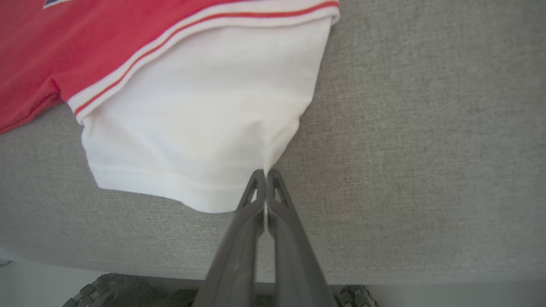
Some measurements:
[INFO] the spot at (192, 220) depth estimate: 0.136 meters
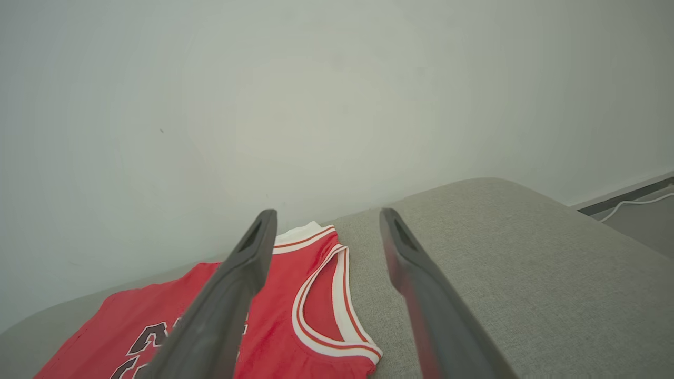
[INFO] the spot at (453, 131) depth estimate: 0.602 meters
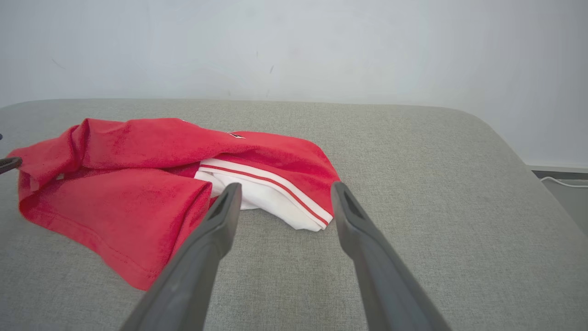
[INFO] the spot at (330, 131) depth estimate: 0.354 meters
